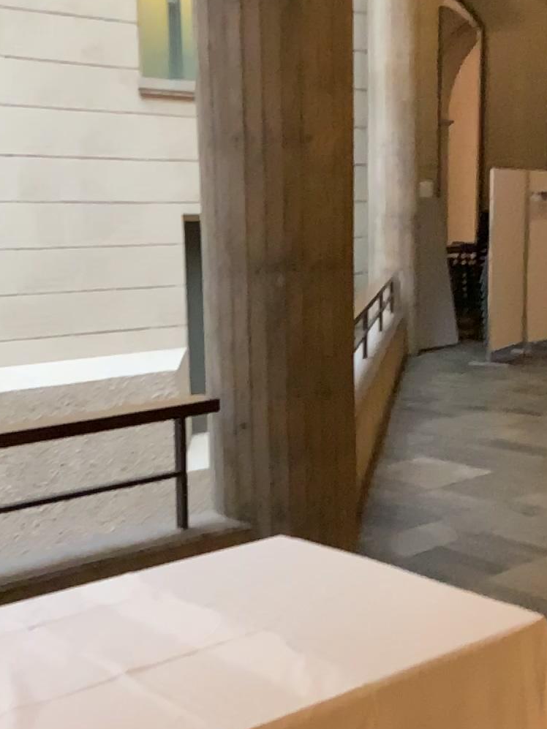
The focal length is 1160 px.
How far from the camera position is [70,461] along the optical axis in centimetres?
370

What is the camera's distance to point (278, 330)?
3.91 m

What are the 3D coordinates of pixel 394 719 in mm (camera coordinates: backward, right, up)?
(-2083, 218, -643)

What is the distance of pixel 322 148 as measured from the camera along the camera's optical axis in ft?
12.6

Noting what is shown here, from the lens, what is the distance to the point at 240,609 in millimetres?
2507

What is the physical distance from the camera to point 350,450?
4.36m

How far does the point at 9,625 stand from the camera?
2.42 meters

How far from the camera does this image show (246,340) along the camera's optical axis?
3.95 meters

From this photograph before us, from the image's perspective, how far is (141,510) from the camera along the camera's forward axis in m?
3.90

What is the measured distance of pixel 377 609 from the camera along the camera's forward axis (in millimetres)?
2464
